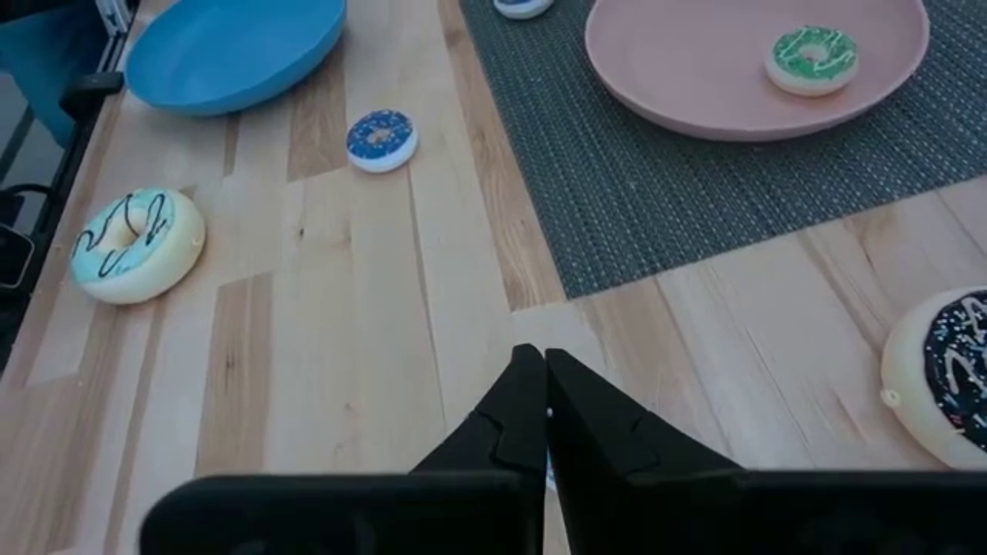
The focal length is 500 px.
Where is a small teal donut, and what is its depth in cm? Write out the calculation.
Location: (125, 232)
Edge pixels: (71, 265), (173, 207)
Apparent span = √((173 − 71)² + (265 − 207)²) = 117 px
Physical span ≈ 7.0 cm
Distance from the camera = focal length × physical span ÷ apparent span = 500 × 7.0 ÷ 117 = 29.9 cm
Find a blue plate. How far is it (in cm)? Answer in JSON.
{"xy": [221, 54], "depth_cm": 44.7}
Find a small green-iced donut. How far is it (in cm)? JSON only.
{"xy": [810, 62], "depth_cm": 29.4}
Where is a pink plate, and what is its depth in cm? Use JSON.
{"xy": [676, 48], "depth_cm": 34.3}
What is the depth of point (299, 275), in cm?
31.0
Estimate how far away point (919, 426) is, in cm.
19.5
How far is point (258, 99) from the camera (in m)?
0.384
